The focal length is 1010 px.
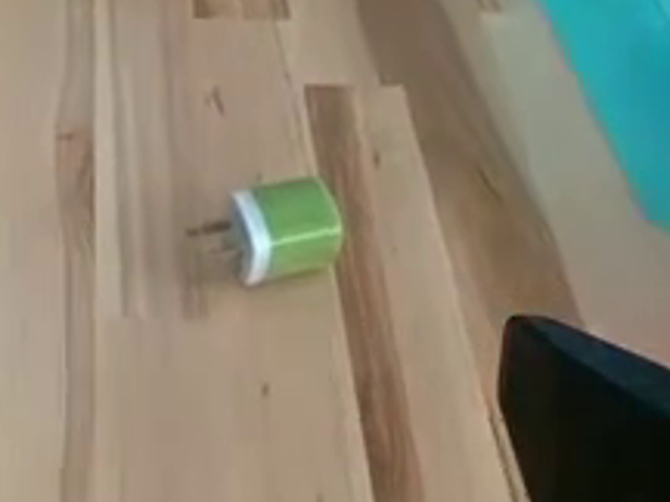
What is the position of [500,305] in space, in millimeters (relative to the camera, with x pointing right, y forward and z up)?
(58, 385, -19)

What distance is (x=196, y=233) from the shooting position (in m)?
0.375

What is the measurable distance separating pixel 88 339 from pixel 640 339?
7.78 inches

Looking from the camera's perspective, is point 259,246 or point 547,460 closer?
point 547,460

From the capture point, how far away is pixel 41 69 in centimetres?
40.7

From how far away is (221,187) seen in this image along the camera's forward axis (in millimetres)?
390

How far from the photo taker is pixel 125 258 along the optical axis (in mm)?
362

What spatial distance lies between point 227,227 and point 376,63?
11.5 cm

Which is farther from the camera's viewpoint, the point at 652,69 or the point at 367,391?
the point at 652,69

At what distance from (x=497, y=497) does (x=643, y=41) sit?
186 millimetres

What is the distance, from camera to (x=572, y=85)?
0.461 m

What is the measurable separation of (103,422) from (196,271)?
6.9 centimetres

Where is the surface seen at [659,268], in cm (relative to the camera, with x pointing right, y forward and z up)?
(11.9, 40.9, -0.6)

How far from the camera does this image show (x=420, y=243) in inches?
15.49

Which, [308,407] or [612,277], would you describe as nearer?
[308,407]

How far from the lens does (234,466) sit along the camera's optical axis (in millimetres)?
327

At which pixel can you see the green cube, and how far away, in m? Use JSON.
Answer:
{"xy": [286, 230], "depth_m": 0.350}

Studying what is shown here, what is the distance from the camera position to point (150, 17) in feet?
1.434
